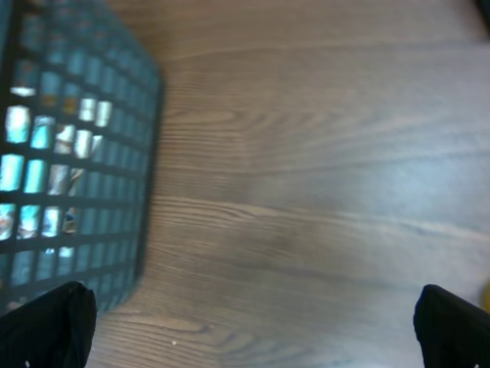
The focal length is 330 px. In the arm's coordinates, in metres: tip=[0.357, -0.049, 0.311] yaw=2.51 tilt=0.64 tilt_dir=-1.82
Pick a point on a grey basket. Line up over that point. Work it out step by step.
Grey basket: pixel (40, 83)
Going straight down, the gripper lands at: (316, 245)
Gap right in the image ≈ -0.186 m
Gap up in the image ≈ 0.128 m
Image right, in the arm's axes = (cos(yaw), sin(yaw)) = (cos(2.51), sin(2.51)) = (-0.807, 0.590)
Image up, in the arm's axes = (-sin(yaw), cos(yaw)) = (-0.590, -0.807)
Move = gap right * image right + gap up * image up = -0.186 * (-0.807, 0.590) + 0.128 * (-0.590, -0.807) = (0.075, -0.213) m
Goal = tip + move = (0.357, -0.049) + (0.075, -0.213) = (0.432, -0.262) m
Length of the move = sqrt(0.075^2 + (-0.213)^2) = 0.226 m
Lined up before the move (within 0.02 m)? 0.226 >= 0.02, so no
